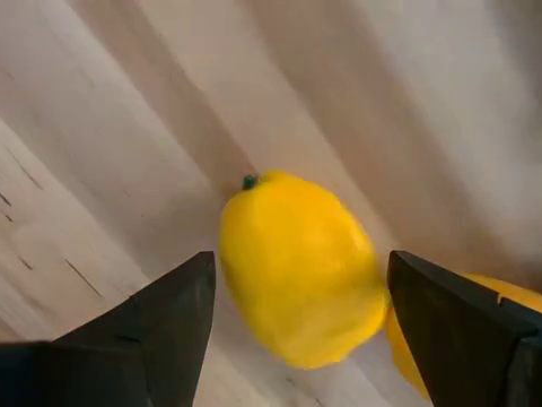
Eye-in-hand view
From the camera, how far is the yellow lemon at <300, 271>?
approximately 4.0in
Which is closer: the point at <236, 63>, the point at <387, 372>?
the point at <236, 63>
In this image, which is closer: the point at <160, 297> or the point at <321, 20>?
the point at <160, 297>
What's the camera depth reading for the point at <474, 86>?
approximately 5.1in
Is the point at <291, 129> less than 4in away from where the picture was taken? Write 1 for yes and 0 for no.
0
